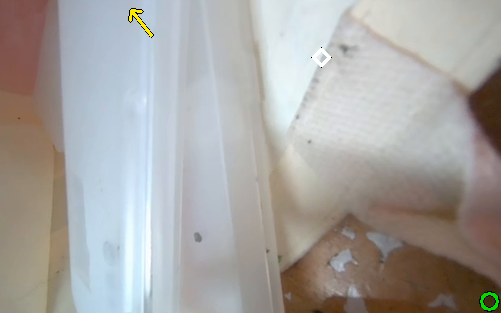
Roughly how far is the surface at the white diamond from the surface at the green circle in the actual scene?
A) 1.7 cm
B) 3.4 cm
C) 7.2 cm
C
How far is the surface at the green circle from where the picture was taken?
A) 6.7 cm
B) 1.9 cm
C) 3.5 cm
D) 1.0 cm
A
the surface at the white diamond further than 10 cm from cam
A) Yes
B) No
B
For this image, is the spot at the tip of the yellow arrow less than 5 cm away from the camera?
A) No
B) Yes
A
